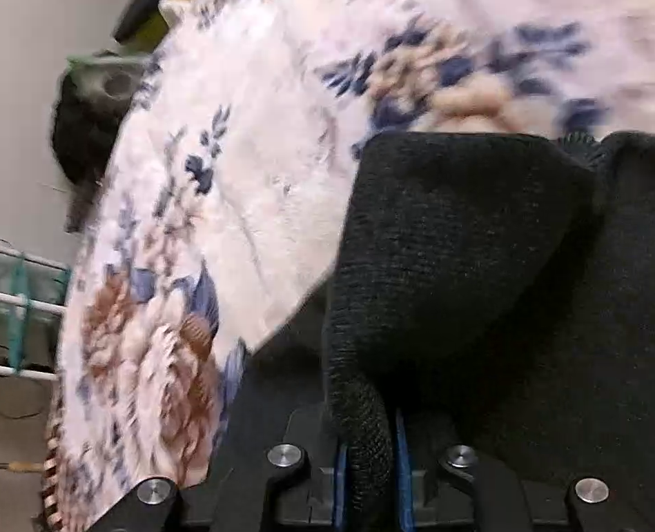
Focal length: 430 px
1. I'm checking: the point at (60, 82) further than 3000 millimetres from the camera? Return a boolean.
false
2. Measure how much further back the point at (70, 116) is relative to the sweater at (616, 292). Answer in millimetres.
1057 millimetres
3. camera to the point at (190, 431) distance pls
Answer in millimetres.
297 millimetres
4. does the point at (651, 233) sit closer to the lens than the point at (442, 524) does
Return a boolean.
false
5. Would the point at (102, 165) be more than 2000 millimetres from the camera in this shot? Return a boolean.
false
